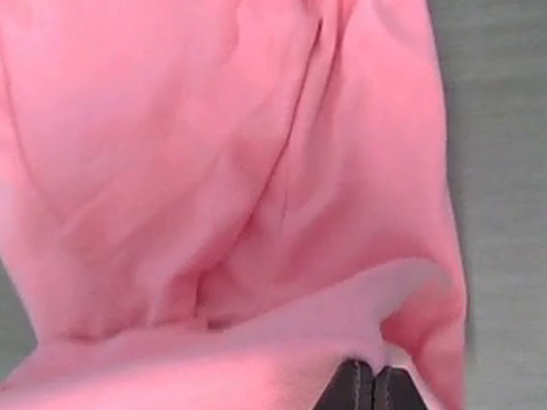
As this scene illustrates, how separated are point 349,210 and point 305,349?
14.4 cm

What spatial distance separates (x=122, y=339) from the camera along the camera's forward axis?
1.134 feet

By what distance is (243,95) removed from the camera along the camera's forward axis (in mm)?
322

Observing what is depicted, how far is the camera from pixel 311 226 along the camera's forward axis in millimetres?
319

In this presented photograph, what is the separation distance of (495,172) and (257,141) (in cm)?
9.9

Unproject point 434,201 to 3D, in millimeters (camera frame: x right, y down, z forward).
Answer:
(65, -2, 303)

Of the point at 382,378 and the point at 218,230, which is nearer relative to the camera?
the point at 382,378

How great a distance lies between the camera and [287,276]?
1.077ft

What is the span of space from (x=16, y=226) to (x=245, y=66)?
0.129 meters

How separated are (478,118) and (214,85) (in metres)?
0.110

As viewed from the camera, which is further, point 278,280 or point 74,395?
point 278,280

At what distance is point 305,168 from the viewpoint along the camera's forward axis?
318 mm

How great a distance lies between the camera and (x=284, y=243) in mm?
325

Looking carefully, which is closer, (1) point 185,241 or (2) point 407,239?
(2) point 407,239

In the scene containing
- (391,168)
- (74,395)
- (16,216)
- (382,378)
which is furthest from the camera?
(16,216)

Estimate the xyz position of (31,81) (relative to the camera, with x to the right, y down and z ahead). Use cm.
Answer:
(-10.3, -5.2, 35.3)

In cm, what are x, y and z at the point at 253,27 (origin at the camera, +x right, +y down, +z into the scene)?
(-0.7, -7.0, 31.5)

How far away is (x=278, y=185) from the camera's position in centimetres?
32.4

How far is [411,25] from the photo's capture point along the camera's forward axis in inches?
11.71

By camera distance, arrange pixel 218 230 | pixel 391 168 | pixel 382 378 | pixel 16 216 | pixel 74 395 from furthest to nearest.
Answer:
pixel 16 216
pixel 218 230
pixel 391 168
pixel 74 395
pixel 382 378

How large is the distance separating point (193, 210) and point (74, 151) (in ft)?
0.203

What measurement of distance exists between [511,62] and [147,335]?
0.193m

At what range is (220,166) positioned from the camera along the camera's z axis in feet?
1.070
